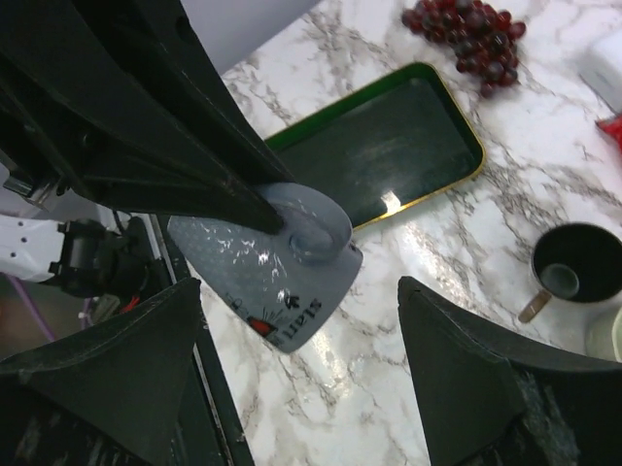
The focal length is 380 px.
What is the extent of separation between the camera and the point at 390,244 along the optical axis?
1.468ft

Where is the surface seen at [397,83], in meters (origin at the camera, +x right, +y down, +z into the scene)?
(0.110, -0.200, 0.502)

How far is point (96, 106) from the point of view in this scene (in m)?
0.105

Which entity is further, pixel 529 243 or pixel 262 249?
pixel 529 243

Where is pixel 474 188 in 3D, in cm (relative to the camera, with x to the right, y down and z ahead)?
(18.3, -5.2, 43.1)

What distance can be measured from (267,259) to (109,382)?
9.6 cm

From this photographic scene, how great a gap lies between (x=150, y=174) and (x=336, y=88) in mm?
454

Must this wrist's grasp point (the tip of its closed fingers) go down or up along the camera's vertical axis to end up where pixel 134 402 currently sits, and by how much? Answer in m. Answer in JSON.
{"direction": "down", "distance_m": 0.022}

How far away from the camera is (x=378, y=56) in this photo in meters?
0.535

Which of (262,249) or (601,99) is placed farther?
(601,99)

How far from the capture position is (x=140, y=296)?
0.553 meters

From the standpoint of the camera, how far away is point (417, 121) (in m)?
0.479

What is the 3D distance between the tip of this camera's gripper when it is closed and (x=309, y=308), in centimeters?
2.7

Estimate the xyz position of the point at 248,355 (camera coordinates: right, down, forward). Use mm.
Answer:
(-81, 149, 471)

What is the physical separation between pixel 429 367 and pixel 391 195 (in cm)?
37.0

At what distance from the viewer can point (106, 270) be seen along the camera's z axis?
47.0cm

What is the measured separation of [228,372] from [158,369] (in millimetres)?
394

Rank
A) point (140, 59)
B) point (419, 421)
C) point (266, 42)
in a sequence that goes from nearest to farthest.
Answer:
1. point (140, 59)
2. point (419, 421)
3. point (266, 42)

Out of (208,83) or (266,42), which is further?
(266,42)

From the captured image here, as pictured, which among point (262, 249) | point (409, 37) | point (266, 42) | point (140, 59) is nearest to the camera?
point (140, 59)

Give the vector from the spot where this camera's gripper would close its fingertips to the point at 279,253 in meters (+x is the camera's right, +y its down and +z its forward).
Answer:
(-0.009, -0.011, 0.023)

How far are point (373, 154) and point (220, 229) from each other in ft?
1.140

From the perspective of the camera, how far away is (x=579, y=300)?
29.9 centimetres

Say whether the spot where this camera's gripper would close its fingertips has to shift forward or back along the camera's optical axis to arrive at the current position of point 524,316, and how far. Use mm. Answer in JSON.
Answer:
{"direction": "forward", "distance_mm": 163}

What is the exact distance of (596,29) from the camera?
0.434 meters

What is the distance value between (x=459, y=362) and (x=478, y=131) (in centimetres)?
42.6

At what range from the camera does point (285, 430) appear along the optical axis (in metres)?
0.427
